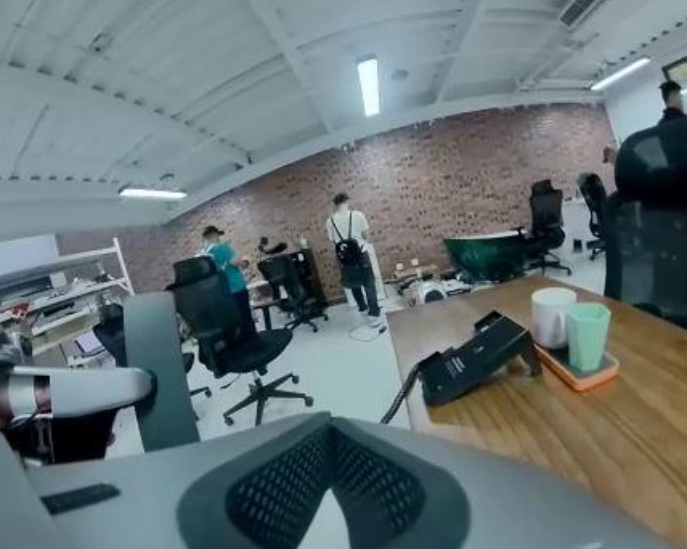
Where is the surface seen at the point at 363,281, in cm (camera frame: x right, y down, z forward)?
(22.2, 7.8, 264.4)

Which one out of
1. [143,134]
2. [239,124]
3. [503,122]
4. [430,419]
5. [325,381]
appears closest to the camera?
[430,419]

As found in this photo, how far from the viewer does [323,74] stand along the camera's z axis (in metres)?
2.262

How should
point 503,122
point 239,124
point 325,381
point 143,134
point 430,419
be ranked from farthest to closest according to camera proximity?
1. point 503,122
2. point 239,124
3. point 143,134
4. point 325,381
5. point 430,419

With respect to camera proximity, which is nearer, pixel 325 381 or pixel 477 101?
pixel 325 381

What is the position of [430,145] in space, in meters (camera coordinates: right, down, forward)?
(1.297, -1.923, 3.308)

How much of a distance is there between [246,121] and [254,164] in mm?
1170

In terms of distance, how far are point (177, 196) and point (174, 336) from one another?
4484mm

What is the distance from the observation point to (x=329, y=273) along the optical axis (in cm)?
389.1

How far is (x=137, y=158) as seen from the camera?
2.469 meters

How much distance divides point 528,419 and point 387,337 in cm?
200.0

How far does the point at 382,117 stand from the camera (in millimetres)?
3328

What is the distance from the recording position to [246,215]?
13.092ft

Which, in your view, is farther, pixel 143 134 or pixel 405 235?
pixel 405 235

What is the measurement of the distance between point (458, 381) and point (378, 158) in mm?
3704

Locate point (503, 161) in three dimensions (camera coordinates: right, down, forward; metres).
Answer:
(2.359, -1.706, 3.110)

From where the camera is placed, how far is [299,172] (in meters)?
3.723

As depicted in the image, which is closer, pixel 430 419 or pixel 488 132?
pixel 430 419

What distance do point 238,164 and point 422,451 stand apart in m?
4.585

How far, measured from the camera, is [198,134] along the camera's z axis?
8.363ft

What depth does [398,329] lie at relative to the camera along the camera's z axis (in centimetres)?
67.4

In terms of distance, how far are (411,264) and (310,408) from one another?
272.3cm

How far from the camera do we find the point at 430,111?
3184 mm
